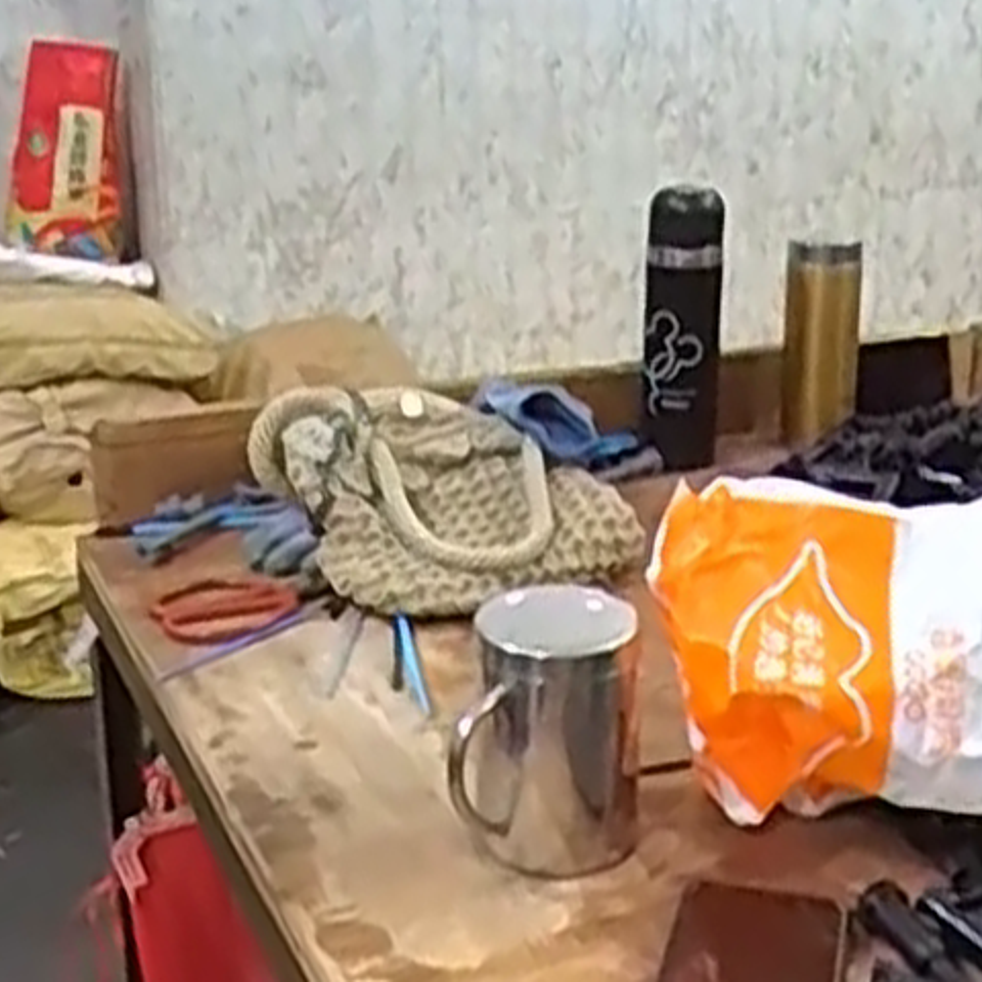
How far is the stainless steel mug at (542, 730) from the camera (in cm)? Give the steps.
Opposite edges: (544, 583), (544, 878)
True size ≈ 14.2 cm
Apparent size = 878 − 583 = 295 px
Focal length ≈ 1530 px
Distance from the camera = focal length × true size / apparent size = 1530 × 14.2 / 295 = 73.6 cm
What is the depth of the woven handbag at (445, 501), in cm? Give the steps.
Opposite edges: (260, 486), (615, 488)
True size ≈ 25.3 cm
Apparent size = √((615 − 260)² + (488 − 486)²) = 355 px
Distance from the camera = focal length × true size / apparent size = 1530 × 25.3 / 355 = 109.0 cm
